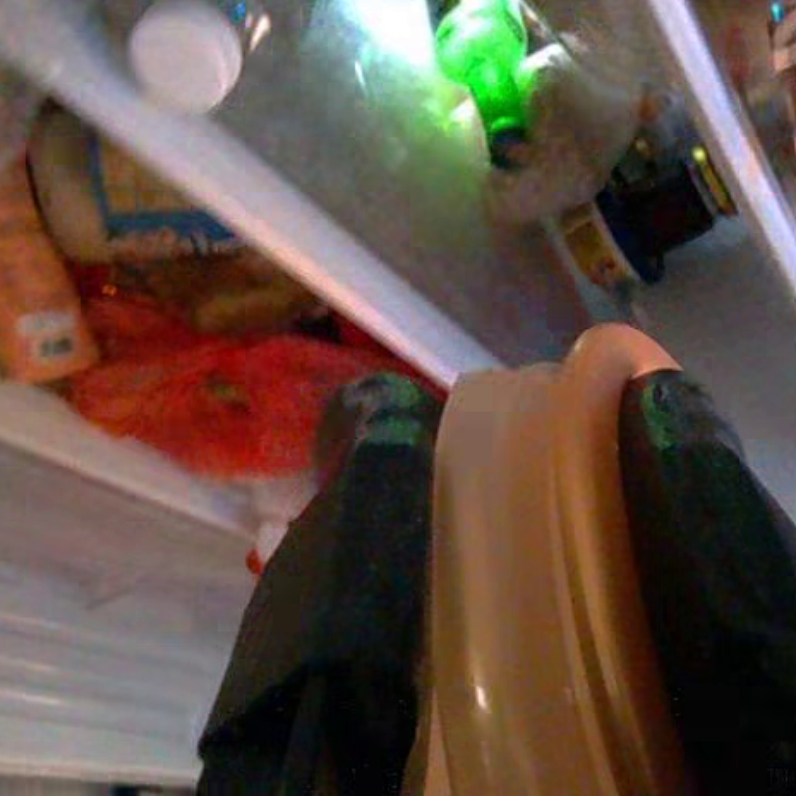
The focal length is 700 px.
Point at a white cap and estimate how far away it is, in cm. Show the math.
Position in the image: (184, 42)
Edge pixels: (147, 91), (224, 14)
Size in pixels = sqrt((224 - 147)^2 + (91 - 14)^2) = 109 px
True size: about 3.3 cm
Depth = focal length * true size / size in pixels = 700 * 3.3 / 109 = 21.2 cm
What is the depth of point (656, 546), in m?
0.070
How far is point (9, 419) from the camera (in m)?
0.365
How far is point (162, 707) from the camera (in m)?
0.627
